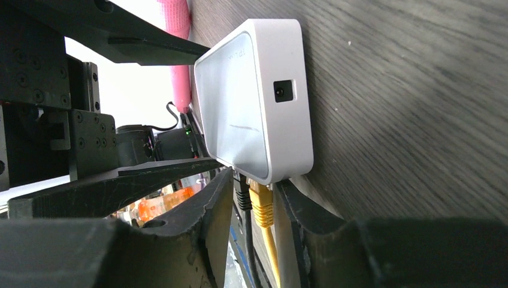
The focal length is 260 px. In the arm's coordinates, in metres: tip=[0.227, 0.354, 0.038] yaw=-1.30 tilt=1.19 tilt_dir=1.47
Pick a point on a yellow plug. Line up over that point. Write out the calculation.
Yellow plug: pixel (262, 195)
Spot straight below the gripper: (250, 174)
Gap right in the picture ≈ 0.014 m
Gap up in the picture ≈ -0.004 m
Picture right, in the arm's axes = (cos(yaw), sin(yaw)) = (cos(-1.30), sin(-1.30)) = (0.267, -0.964)
Picture up, in the arm's axes = (-sin(yaw), cos(yaw)) = (0.964, 0.267)
Move = gap right × picture right + gap up × picture up = 0.014 × (0.267, -0.964) + (-0.004) × (0.964, 0.267) = (0.000, -0.015) m
Target = tip + move = (0.227, 0.354) + (0.000, -0.015) = (0.227, 0.339) m
Length of the move = √(0.000² + (-0.015)²) = 0.015 m
Lined up already (within 0.02 m)? 0.015 < 0.02, so yes
